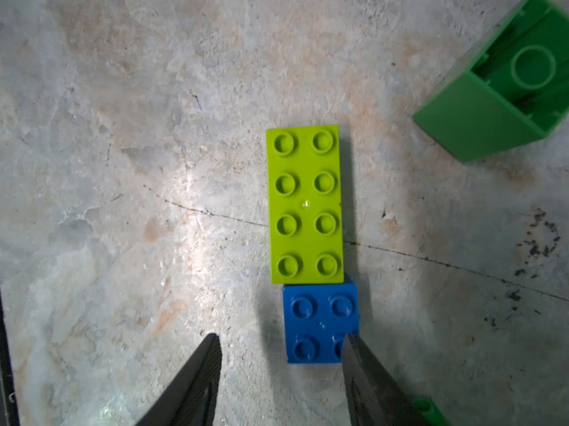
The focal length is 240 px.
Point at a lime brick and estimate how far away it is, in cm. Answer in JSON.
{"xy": [304, 166], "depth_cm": 10.5}
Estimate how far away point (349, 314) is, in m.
0.103
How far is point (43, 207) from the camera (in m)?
0.134
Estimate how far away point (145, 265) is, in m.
0.129
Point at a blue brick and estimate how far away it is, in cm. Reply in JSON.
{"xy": [320, 308], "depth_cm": 10.5}
